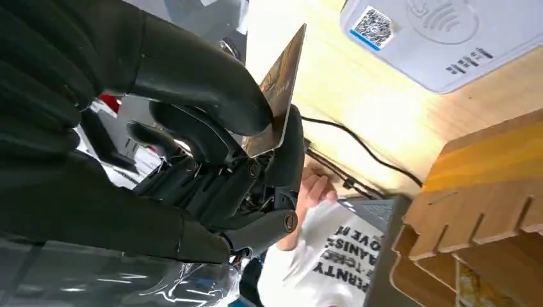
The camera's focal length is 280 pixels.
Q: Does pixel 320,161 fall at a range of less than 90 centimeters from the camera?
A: yes
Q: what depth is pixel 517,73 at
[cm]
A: 16.9 centimeters
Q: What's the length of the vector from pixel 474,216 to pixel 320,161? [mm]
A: 347 millimeters
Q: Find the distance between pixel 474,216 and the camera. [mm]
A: 167 millimeters
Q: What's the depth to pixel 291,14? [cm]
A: 24.7 centimeters
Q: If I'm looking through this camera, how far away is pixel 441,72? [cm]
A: 16.3 centimeters
